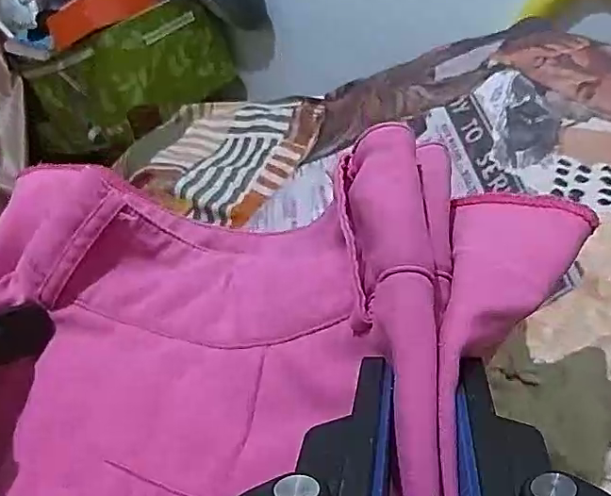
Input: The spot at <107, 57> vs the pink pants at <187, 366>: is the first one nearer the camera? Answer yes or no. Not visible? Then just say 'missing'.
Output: no
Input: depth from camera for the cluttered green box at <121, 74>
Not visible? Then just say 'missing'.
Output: It's roughly 1291 millimeters from the lens.
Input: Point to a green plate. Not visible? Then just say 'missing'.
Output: missing
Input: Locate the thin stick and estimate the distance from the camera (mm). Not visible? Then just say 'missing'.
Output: missing
